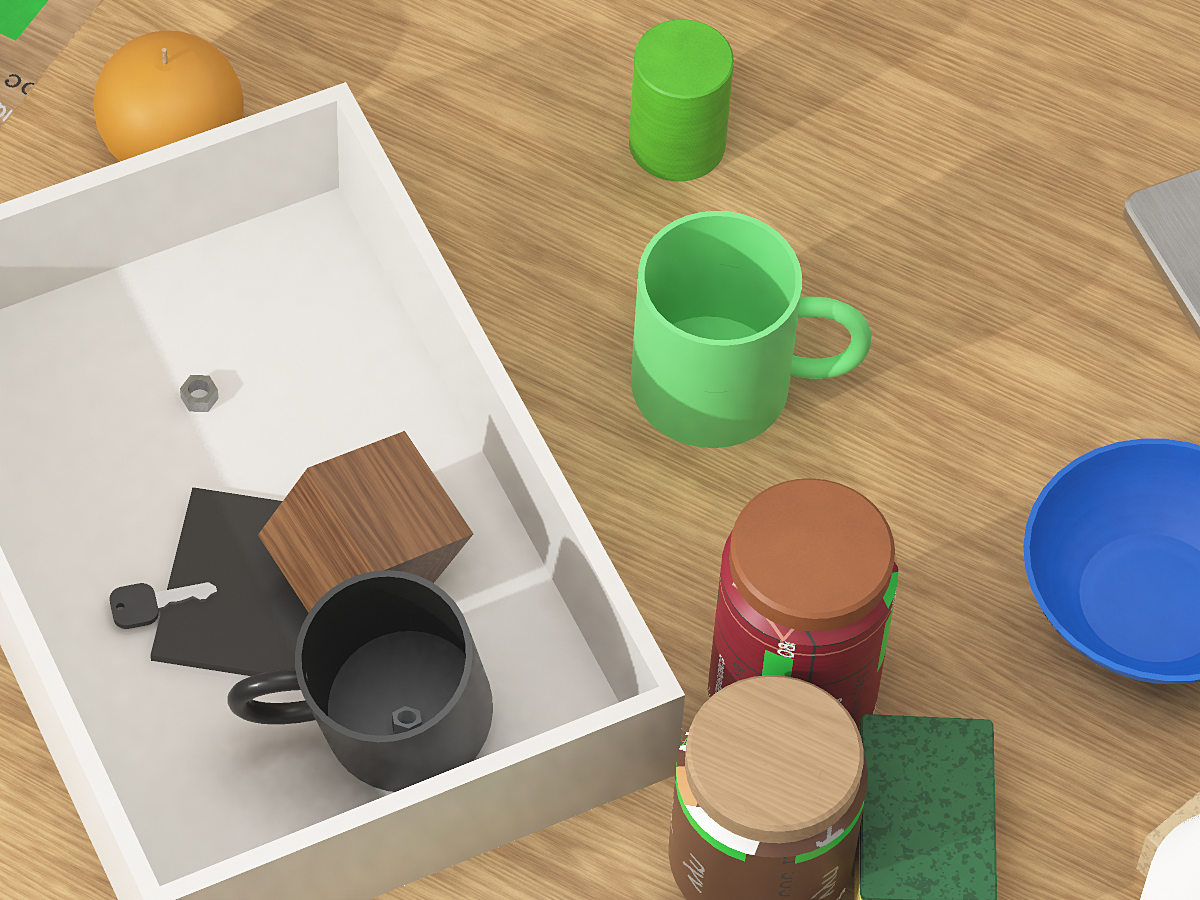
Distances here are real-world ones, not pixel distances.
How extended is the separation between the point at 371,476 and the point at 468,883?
7.60 inches

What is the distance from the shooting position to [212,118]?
214.2 cm

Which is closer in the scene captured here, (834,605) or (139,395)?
(834,605)

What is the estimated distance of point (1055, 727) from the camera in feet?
6.667

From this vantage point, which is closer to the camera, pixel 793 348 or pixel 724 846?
pixel 724 846

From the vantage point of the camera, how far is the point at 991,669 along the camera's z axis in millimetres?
2048

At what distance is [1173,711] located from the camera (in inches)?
80.27

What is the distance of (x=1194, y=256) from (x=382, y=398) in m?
0.414

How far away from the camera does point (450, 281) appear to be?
2.067 metres

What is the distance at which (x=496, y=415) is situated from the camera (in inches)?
80.74

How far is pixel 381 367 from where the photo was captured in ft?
6.974

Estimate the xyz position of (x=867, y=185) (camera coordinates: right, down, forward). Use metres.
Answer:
(0.136, -0.134, 2.199)

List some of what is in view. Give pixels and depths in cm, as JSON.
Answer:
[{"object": "jar", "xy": [807, 592], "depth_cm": 190.8}, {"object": "nut", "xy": [199, 385], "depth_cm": 211.2}]

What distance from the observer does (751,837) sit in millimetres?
1892

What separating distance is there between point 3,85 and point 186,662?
48.14 inches

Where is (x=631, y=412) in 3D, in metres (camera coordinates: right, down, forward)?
(0.015, -0.018, 2.120)

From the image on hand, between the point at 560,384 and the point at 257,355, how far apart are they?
15.0cm

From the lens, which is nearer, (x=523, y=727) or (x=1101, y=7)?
(x=523, y=727)
